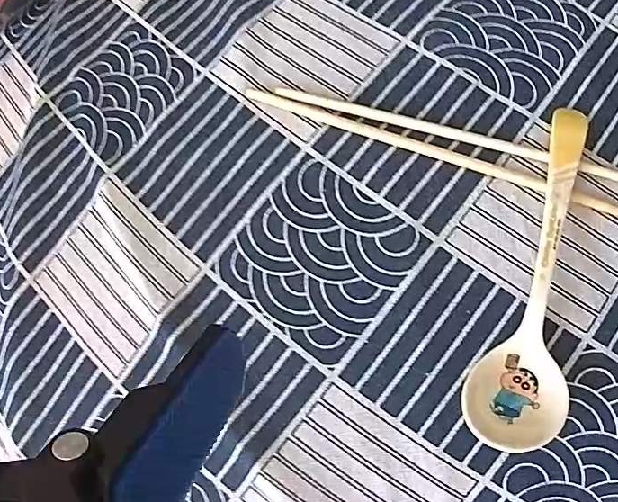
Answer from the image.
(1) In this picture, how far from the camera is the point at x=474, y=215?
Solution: That's 229 mm.
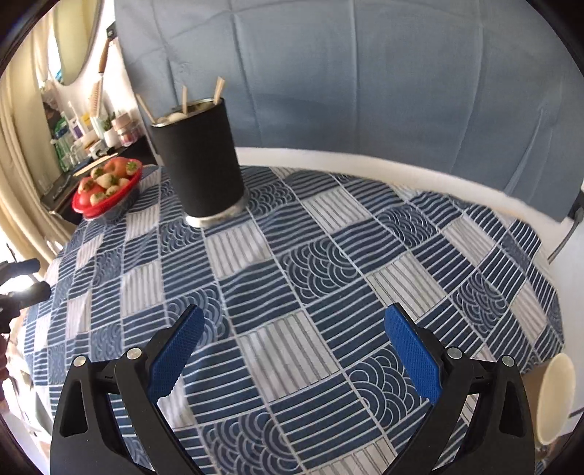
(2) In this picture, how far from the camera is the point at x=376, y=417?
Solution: That's 138 mm.
